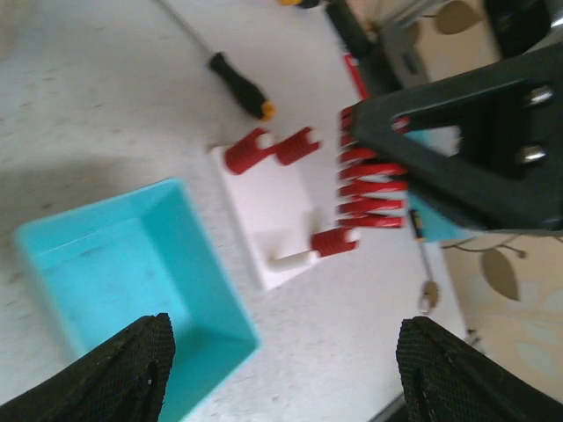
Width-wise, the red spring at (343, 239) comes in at 27 millimetres.
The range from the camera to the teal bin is 274 millimetres.
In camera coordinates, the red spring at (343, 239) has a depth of 387 millimetres.
